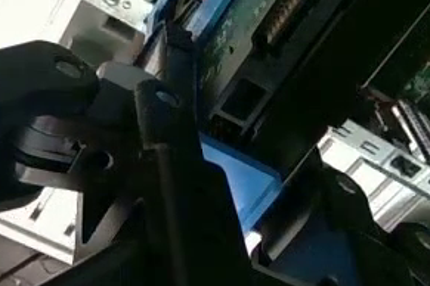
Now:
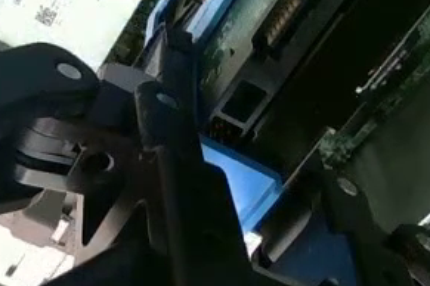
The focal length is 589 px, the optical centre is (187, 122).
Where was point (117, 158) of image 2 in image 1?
moved
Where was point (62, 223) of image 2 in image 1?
hidden
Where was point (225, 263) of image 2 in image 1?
on the gripper
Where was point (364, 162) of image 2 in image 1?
out of view
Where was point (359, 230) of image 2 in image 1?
on the gripper
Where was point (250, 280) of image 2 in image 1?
on the gripper
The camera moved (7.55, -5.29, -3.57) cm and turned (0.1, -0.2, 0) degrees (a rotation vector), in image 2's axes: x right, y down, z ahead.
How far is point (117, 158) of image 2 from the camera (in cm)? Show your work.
Match in image 1: it moved, so can't triangulate
Depth ≈ 11.0 cm
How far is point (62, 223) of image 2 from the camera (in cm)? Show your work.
Match in image 1: hidden, so can't triangulate
Depth ≈ 59.6 cm
